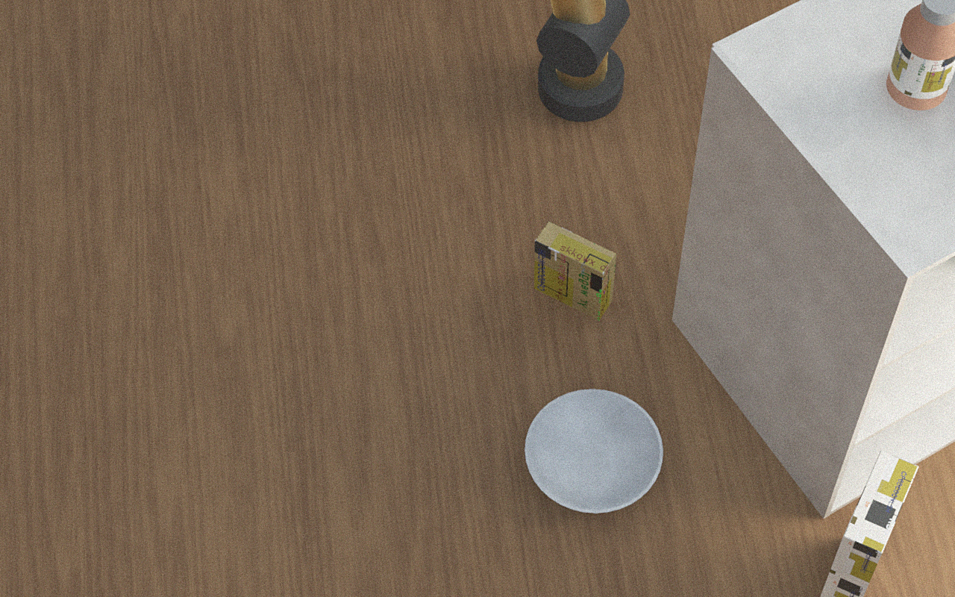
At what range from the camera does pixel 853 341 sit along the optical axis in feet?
4.94

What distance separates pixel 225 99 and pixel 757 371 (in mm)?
691

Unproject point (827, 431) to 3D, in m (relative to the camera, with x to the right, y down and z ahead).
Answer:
(0.318, 0.121, 1.640)

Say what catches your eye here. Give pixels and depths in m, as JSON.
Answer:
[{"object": "bowl", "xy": [594, 451], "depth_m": 1.784}]

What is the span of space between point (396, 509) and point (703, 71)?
2.069ft

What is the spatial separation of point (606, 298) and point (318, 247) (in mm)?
314

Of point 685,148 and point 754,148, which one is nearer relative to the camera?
point 754,148

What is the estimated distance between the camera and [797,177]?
4.785 ft

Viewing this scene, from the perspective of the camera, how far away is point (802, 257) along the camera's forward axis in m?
1.52

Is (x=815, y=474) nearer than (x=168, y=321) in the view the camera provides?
Yes

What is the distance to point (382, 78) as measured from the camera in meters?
2.04

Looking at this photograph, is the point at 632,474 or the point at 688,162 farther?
the point at 688,162

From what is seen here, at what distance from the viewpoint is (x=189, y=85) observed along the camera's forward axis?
203.6cm

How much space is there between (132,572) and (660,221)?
659 millimetres

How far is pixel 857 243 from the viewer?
4.654 ft

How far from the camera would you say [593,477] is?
1.77 metres

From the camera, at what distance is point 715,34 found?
206.0 cm

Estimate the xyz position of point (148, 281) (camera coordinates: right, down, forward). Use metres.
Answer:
(-0.346, -0.018, 1.901)
